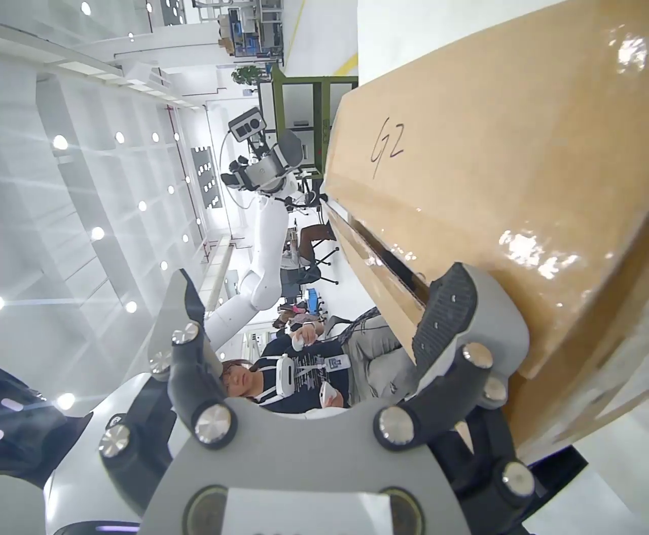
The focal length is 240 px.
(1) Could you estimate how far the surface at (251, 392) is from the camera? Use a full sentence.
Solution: The distance from the camera to the surface at (251, 392) is 100.8 centimetres.
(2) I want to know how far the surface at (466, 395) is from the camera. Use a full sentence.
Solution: The depth of the surface at (466, 395) is 6.0 centimetres.
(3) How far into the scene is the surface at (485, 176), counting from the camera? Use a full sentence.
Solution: The range from the camera to the surface at (485, 176) is 9.6 centimetres.
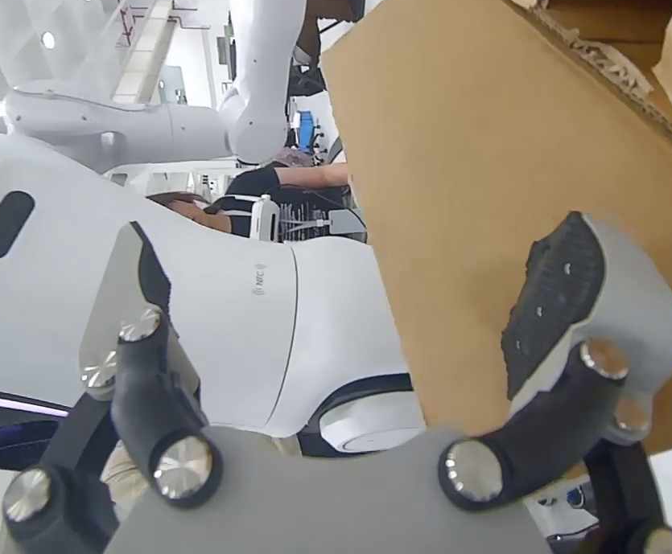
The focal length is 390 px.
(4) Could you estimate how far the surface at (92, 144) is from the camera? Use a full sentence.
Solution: The distance from the camera to the surface at (92, 144) is 50.1 centimetres.
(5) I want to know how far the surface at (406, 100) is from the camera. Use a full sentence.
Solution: The depth of the surface at (406, 100) is 20.4 centimetres.
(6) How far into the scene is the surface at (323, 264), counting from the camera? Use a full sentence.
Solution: The range from the camera to the surface at (323, 264) is 44.2 centimetres.
